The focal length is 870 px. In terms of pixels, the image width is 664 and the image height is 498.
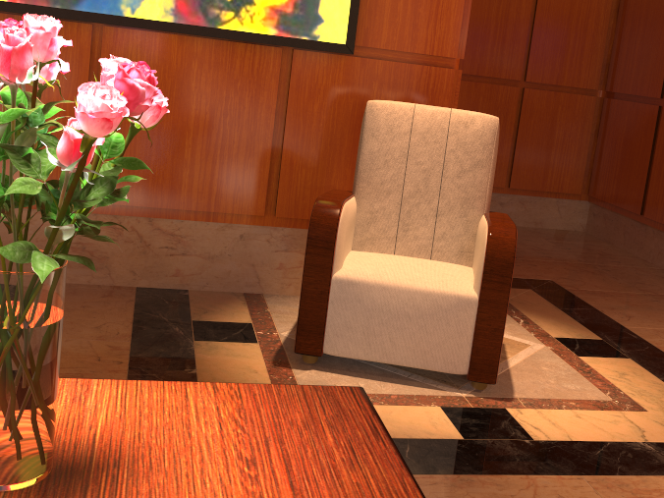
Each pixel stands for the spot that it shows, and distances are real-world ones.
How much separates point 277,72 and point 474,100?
9.18 feet

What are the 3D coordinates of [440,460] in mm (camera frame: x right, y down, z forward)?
(318, 614, 2577)

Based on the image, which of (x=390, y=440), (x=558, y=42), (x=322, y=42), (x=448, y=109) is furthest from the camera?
(x=558, y=42)

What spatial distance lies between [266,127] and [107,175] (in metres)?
2.73

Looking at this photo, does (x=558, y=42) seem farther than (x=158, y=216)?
Yes

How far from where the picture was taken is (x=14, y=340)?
1088 millimetres

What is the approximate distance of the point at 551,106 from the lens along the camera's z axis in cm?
637

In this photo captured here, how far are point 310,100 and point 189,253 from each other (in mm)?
875

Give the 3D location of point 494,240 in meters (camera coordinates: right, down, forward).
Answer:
(0.57, -0.03, 3.04)

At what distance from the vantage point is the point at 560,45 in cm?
626

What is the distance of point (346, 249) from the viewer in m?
3.32

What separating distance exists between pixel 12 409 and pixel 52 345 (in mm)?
89

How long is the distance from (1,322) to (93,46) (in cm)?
278

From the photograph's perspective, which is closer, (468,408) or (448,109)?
(468,408)

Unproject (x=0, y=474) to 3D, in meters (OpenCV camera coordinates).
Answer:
(-0.41, 0.28, 1.13)

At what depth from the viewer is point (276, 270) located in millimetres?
4026

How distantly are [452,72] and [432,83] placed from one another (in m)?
0.11

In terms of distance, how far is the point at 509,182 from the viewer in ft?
21.3

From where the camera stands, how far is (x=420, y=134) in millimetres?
3415

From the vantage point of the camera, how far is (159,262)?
3.92 metres

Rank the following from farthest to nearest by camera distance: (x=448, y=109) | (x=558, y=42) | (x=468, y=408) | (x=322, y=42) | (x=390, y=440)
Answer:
1. (x=558, y=42)
2. (x=322, y=42)
3. (x=448, y=109)
4. (x=468, y=408)
5. (x=390, y=440)

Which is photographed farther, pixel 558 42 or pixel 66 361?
pixel 558 42

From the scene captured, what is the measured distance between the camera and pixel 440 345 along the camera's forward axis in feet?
10.2
